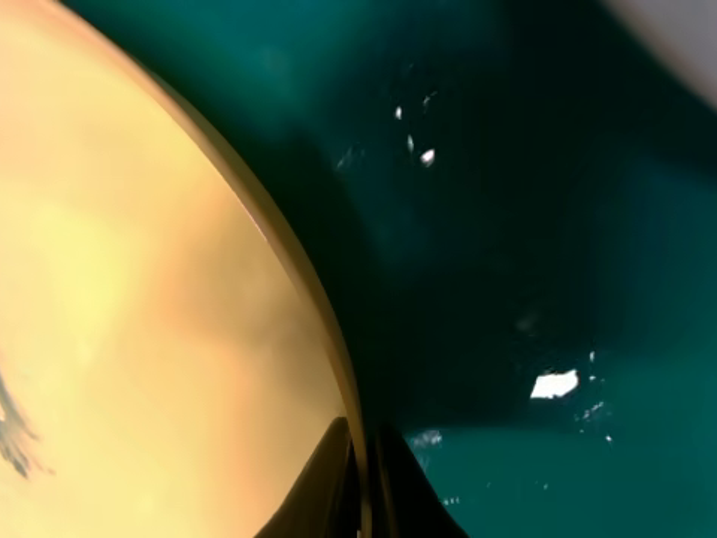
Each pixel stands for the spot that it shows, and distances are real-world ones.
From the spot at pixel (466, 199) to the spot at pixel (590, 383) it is 42 millimeters.
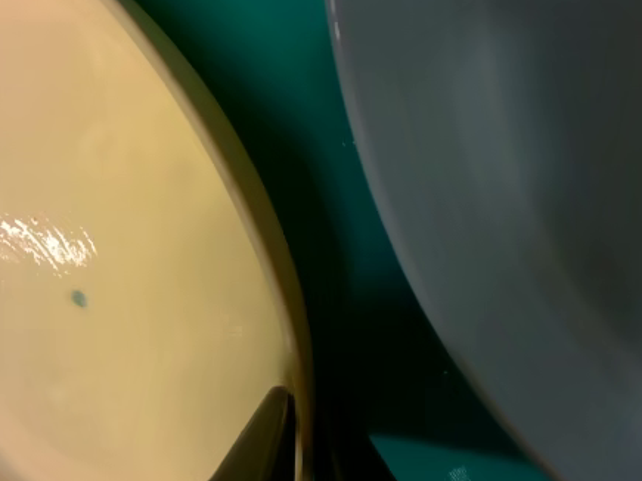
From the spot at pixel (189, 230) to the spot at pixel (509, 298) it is 58 millimeters.
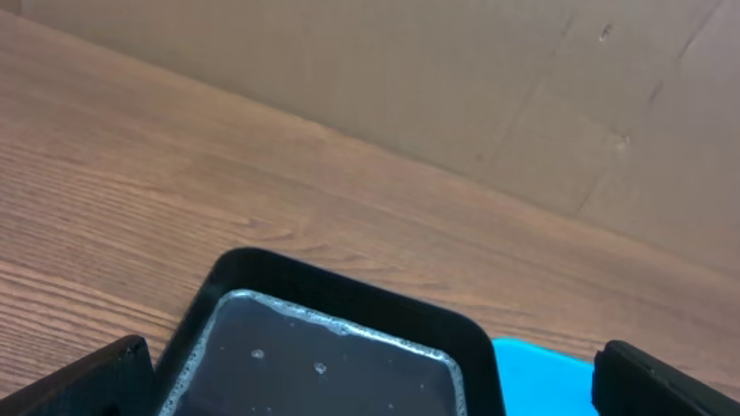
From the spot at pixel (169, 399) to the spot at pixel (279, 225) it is 186 millimeters.
